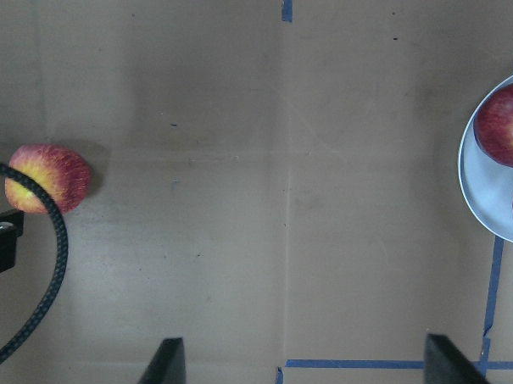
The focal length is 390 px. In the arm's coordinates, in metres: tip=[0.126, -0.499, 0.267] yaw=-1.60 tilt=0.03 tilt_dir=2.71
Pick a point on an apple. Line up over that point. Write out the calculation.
Apple: at (507, 126)
Where the gripper would land: (288, 227)
Error right in the image ≈ 0.190 m
Error up in the image ≈ 0.101 m
Image right, in the arm's axes = (cos(yaw), sin(yaw)) = (cos(-1.60), sin(-1.60)) = (-0.029, -1.000)
Image up, in the arm's axes = (-sin(yaw), cos(yaw)) = (1.000, -0.029)
Move = error right × image right + error up × image up = 0.190 × (-0.029, -1.000) + 0.101 × (1.000, -0.029) = (0.095, -0.193) m
Goal = tip + move = (0.126, -0.499) + (0.095, -0.193) = (0.221, -0.692) m
Distance to move = √(0.095² + (-0.193)²) = 0.215 m
Lined up before the move (within 0.02 m)? 0.215 ≥ 0.02, so no
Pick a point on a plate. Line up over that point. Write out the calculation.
Plate: at (488, 182)
Where the gripper would land: (288, 227)
Error right in the image ≈ 0.212 m
Error up in the image ≈ 0.047 m
Image right, in the arm's axes = (cos(yaw), sin(yaw)) = (cos(-1.60), sin(-1.60)) = (-0.029, -1.000)
Image up, in the arm's axes = (-sin(yaw), cos(yaw)) = (1.000, -0.029)
Move = error right × image right + error up × image up = 0.212 × (-0.029, -1.000) + 0.047 × (1.000, -0.029) = (0.041, -0.213) m
Goal = tip + move = (0.126, -0.499) + (0.041, -0.213) = (0.167, -0.712) m
Distance to move = √(0.041² + (-0.213)²) = 0.217 m
Lined up before the move (within 0.02 m)? 0.217 ≥ 0.02, so no
